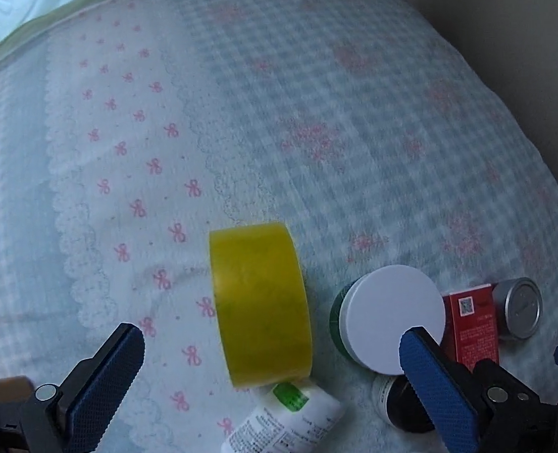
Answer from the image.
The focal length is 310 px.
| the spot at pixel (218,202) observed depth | 0.222 metres. |
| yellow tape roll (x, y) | (261,305) |
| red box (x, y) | (475,328) |
